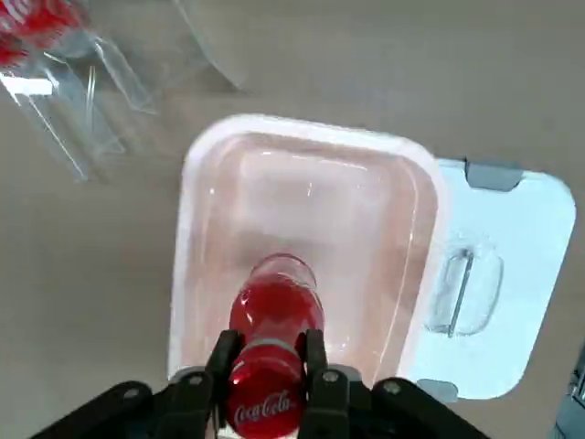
(1) Check which of pixel (100, 181) and the pink basket at (188, 275) is farther from the camera.
(A) pixel (100, 181) (B) the pink basket at (188, 275)
Solution: A
(2) How much depth separates the bottle at (273, 312) from pixel (6, 123)?
(A) 45.7cm (B) 17.8cm (C) 28.6cm (D) 73.1cm
Solution: C
(3) Give me the depth of pixel (77, 356).
(A) 52.0cm (B) 155.9cm (C) 90.0cm (D) 30.0cm
Solution: A
(4) what is distance of pixel (411, 230) to the camera
(A) 36.2cm (B) 17.2cm
Solution: A
(5) I need to know which of pixel (2, 165) and pixel (180, 291) is farther from the camera.
(A) pixel (2, 165) (B) pixel (180, 291)
Solution: A
(6) What distance separates pixel (330, 275) from the camera?
(A) 85.3cm (B) 47.2cm
Solution: B
